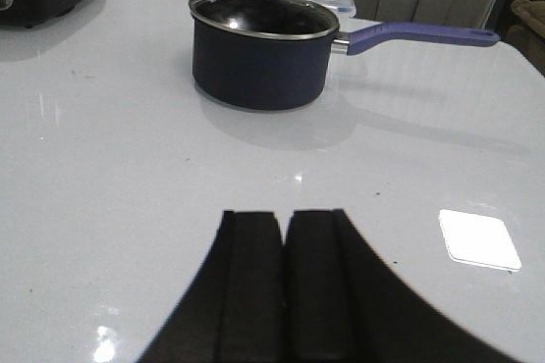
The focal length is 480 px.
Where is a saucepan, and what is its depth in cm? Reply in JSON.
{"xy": [263, 44], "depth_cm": 51.4}
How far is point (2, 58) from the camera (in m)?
0.591
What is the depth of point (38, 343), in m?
0.275
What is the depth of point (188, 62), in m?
0.661
